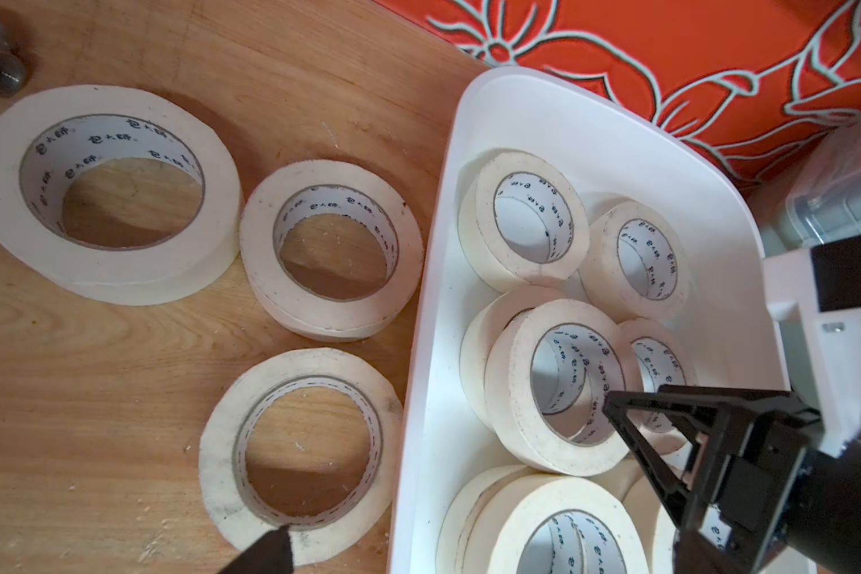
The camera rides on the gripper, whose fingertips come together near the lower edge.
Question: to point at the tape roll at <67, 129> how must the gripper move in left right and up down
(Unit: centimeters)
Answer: Translate 23.0 centimetres to the left and 8.6 centimetres up.

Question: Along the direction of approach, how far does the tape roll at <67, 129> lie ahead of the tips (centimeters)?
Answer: 17.8 centimetres from the fingertips.

